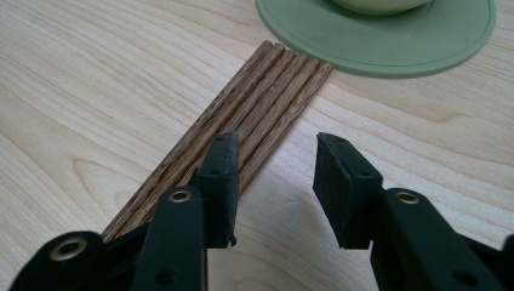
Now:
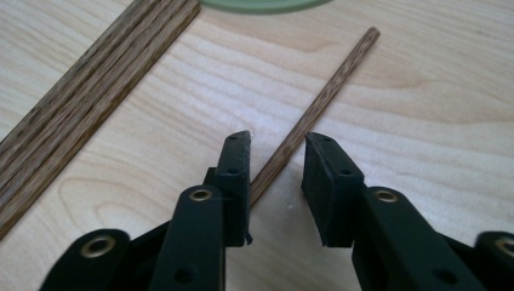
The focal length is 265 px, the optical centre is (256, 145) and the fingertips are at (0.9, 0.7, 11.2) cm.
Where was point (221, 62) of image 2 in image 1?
[348, 127]
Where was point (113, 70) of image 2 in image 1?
[242, 129]
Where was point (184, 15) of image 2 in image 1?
[308, 73]
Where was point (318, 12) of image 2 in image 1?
[439, 80]
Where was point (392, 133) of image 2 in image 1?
out of view
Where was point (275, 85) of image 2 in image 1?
[409, 156]
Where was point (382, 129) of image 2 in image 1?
out of view
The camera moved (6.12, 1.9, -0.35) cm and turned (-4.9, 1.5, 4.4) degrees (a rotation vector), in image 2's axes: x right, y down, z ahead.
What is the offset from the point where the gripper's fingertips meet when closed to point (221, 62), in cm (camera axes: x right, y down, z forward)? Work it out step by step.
Same point in image 1: (348, 127)
Lens distortion: small
With the camera's turn undone = (348, 127) rotated by (4.9, -1.5, -4.4) degrees = (339, 98)
Disparity in x = 339 - 221 = 118 px
Pixels from centre = 339 - 256 = 83 px
Depth = (focal length * move right - pixels from centre * move ahead) / disparity = (265 * 6.12 - 83 * (-0.35)) / 118 = (1621.8 - (-29.05)) / 118 = 1650.85 / 118 = 14.0 cm
Right of the camera = (x - centre x) * depth / focal length = (221 - 256) * 14.0 / 265 = -1.8 cm
Down from the camera = (y - centre y) * depth / focal length = (62 - 145) * 14.0 / 265 = -4.4 cm
From the fingertips = (right, down, depth) - fingertips = (-1.8, -4.4, 14.0) - (0.9, 0.7, 11.2) = (-2.7, -5.1, 2.8) cm
Is that point where the fingertips would close? no
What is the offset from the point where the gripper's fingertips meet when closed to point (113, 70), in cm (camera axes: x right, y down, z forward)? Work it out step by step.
Same point in image 1: (242, 129)
Lens distortion: small
With the camera's turn undone = (242, 129) rotated by (4.9, -1.5, -4.4) degrees = (233, 107)
Disparity in x = 233 - 113 = 120 px
Pixels from centre = 233 - 256 = -23 px
Depth = (focal length * move right - pixels from centre * move ahead) / disparity = (265 * 6.12 - (-23) * (-0.35)) / 120 = (1621.8 - 8.05) / 120 = 1613.75 / 120 = 13.4 cm
Right of the camera = (x - centre x) * depth / focal length = (113 - 256) * 13.4 / 265 = -7.2 cm
Down from the camera = (y - centre y) * depth / focal length = (70 - 145) * 13.4 / 265 = -3.8 cm
From the fingertips = (right, down, depth) - fingertips = (-7.2, -3.8, 13.4) - (0.9, 0.7, 11.2) = (-8.1, -4.5, 2.2) cm
Is that point where the fingertips would close? no
